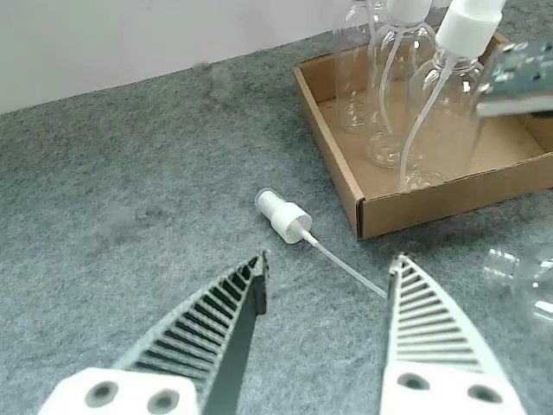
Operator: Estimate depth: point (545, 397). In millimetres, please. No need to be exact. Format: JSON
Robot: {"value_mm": 181}
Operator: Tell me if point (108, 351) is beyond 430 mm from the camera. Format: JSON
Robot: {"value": false}
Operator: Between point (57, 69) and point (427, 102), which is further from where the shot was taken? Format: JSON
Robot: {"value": "point (57, 69)"}
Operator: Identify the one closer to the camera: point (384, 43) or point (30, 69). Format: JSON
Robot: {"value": "point (384, 43)"}
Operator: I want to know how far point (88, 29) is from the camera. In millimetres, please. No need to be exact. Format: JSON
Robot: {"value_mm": 383}
